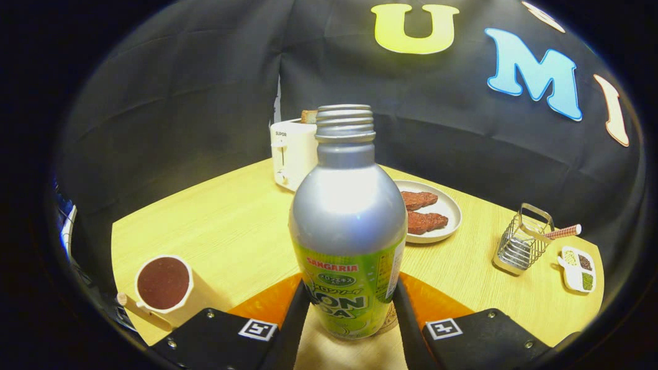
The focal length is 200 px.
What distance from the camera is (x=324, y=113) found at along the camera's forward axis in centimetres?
8.5

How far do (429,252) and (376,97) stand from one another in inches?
21.95

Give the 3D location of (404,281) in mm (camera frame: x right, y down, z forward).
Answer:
(50, 76, 117)

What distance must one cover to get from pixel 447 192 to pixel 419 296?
1.349 feet

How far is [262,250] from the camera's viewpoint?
29.0 cm

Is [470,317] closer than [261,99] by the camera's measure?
Yes

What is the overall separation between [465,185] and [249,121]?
943mm

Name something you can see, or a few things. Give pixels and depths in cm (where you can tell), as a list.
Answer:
- bottle [347, 226]: 7.9 cm
- plate [446, 203]: 34.2 cm
- orange coaster [269, 303]: 9.4 cm
- wire rack [521, 239]
- cup [163, 283]
- tabletop [221, 226]: 35.6 cm

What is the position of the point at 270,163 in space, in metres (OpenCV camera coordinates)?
(-0.189, -0.080, 0.633)

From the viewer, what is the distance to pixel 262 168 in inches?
23.64

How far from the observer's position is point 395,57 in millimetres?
494

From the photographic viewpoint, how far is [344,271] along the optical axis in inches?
3.31

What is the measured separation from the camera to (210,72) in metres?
0.636

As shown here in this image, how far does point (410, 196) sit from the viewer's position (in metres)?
0.359

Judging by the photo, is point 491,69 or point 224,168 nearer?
point 491,69

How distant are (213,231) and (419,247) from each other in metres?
0.370

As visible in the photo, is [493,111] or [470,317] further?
[493,111]

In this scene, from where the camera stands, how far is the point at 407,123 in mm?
561
